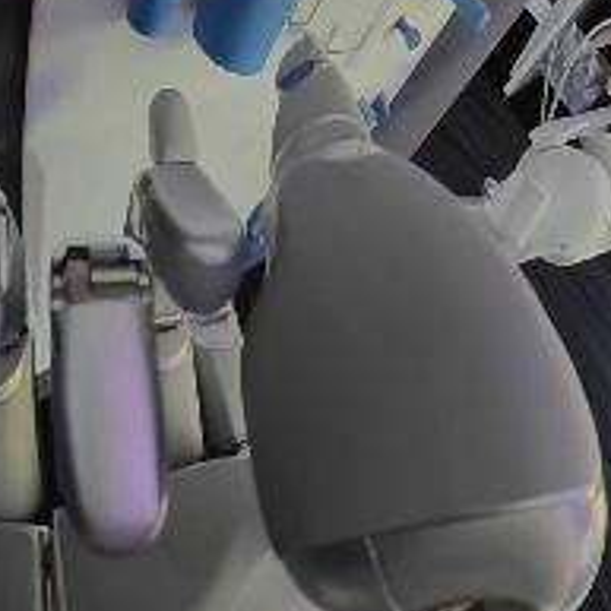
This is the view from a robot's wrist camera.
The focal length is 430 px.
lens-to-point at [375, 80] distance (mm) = 336
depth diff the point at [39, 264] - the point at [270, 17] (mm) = 59
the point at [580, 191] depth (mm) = 346
